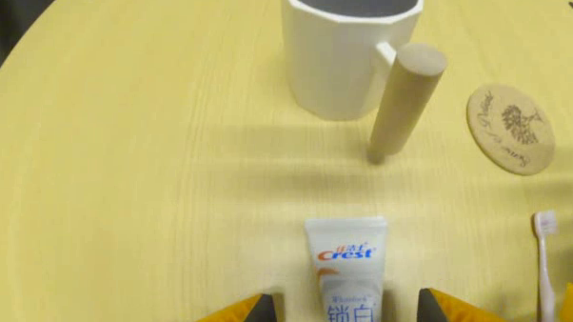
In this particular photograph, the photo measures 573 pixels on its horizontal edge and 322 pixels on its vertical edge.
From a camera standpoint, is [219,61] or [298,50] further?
[219,61]

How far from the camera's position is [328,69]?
0.580ft

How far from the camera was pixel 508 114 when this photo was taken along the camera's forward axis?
0.218 m

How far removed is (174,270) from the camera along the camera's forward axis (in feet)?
0.615

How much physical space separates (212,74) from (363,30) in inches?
5.98

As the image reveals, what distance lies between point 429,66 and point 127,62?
284 mm

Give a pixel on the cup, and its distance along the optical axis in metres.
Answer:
(346, 48), 0.156 metres

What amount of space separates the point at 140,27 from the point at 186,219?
10.22 inches

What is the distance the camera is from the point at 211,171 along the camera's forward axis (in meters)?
0.216

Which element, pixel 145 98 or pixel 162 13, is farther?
pixel 162 13

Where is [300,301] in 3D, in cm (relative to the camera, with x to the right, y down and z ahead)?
(0.5, 10.1, 17.5)

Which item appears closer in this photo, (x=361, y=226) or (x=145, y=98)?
(x=361, y=226)

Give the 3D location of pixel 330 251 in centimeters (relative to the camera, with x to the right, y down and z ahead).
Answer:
(2.5, 6.2, 17.5)

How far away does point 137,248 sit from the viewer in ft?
0.640

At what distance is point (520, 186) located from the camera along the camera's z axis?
19.3 cm

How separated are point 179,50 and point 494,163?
1.010 ft

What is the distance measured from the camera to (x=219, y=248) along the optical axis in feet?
0.632

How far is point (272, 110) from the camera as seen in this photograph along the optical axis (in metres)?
0.234

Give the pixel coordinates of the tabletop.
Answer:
(117,155)

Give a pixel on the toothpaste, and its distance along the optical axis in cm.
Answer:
[348, 318], 14.8 cm
